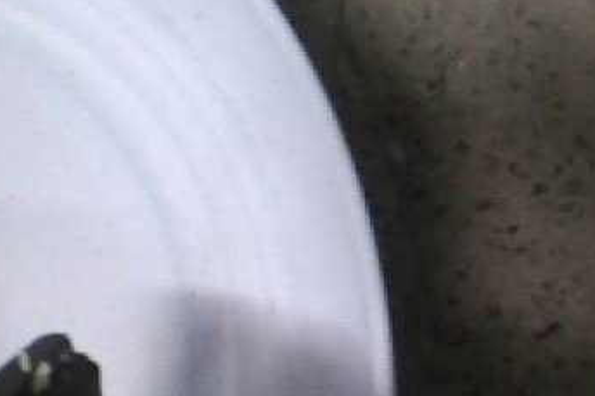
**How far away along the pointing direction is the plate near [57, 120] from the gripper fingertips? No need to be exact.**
2 in along the approach axis.

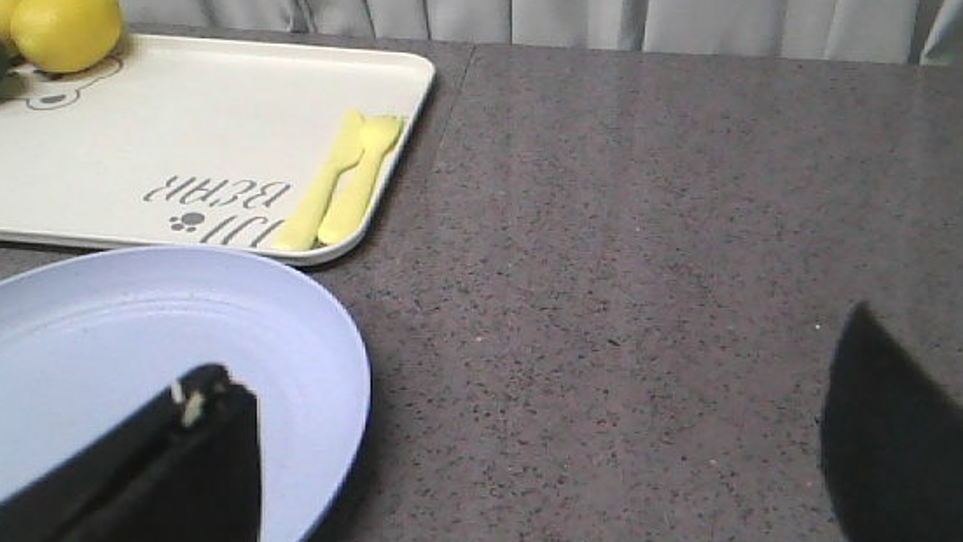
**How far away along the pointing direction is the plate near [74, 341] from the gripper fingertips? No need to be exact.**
11 in along the approach axis.

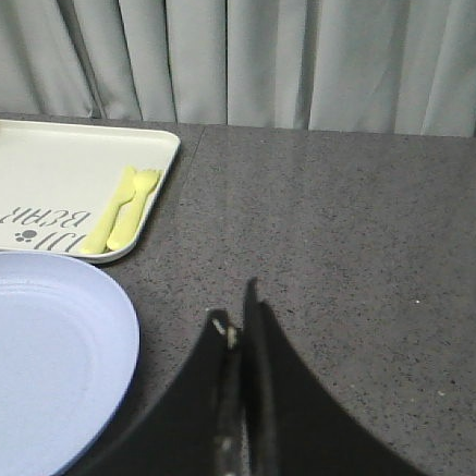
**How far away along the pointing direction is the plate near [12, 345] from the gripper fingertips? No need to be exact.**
9 in along the approach axis.

